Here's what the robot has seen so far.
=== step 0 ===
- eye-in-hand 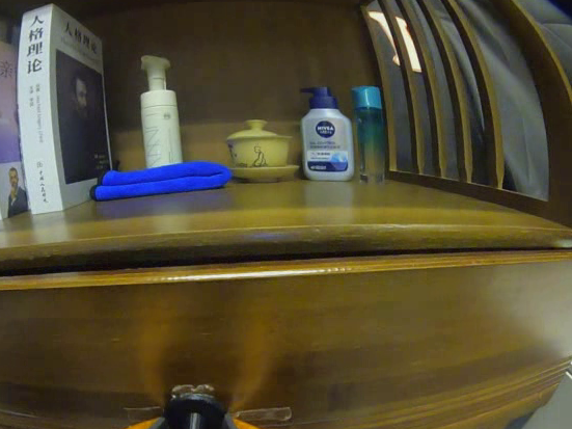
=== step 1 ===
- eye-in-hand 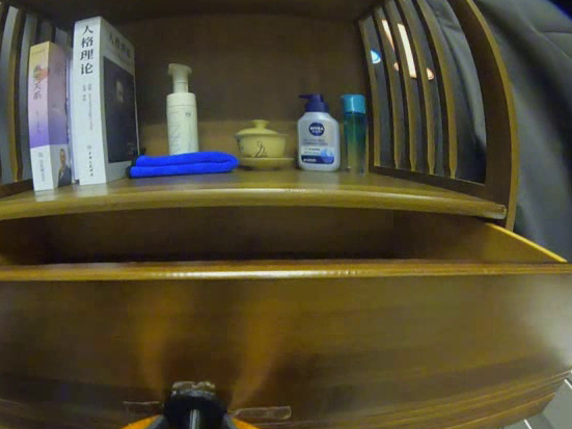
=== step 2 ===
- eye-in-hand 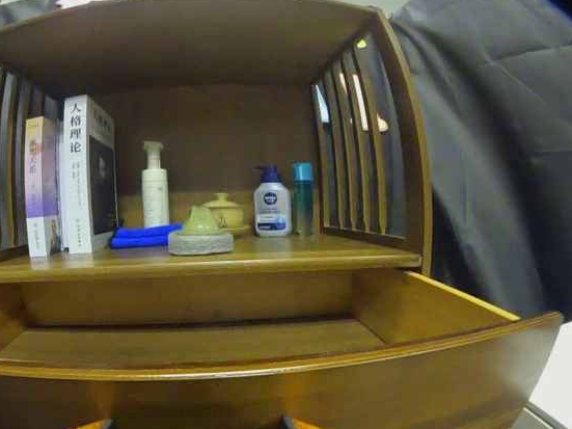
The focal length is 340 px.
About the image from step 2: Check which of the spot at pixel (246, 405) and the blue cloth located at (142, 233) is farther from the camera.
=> The blue cloth located at (142, 233).
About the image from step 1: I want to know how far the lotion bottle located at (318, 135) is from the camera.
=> 0.494 m.
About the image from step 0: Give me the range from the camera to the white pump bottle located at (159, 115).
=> 0.363 m.
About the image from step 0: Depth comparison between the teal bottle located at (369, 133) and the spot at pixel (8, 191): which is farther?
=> The teal bottle located at (369, 133).
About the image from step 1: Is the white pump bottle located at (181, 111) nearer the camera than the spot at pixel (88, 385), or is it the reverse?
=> The spot at pixel (88, 385).
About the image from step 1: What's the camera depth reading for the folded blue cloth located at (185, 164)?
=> 0.412 m.
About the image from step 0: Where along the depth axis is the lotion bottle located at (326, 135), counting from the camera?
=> 0.401 m.
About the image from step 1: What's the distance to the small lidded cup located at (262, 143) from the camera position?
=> 0.465 m.
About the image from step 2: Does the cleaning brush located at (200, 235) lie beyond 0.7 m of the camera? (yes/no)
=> No.
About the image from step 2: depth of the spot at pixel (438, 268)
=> 1.052 m.
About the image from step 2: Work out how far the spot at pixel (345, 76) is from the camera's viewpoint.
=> 0.535 m.
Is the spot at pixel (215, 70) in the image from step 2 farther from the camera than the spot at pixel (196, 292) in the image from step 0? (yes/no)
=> Yes.
